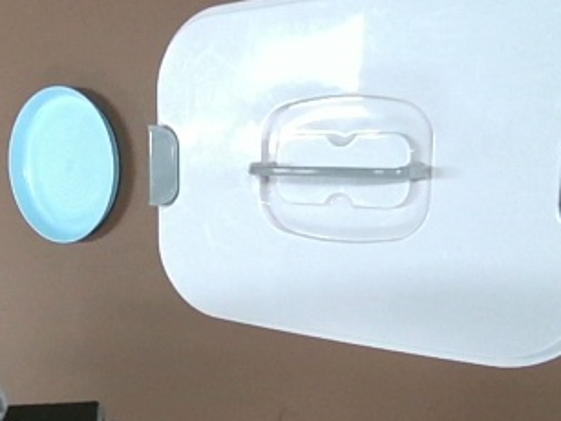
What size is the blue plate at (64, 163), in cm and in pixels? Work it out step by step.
True size ≈ 18.2 cm
Opposite edges: (64, 86), (64, 242)
Size in the image = 242 − 86 = 156 px
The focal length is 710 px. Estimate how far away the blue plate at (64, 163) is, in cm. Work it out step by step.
Distance from the camera = focal length × true size ÷ size in the image = 710 × 18.2 ÷ 156 = 82.8 cm
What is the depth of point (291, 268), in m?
0.515
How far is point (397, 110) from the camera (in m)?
0.451
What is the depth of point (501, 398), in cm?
58.4
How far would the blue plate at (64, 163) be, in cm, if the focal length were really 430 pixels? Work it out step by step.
Distance from the camera = focal length × true size ÷ size in the image = 430 × 18.2 ÷ 156 = 50.2 cm
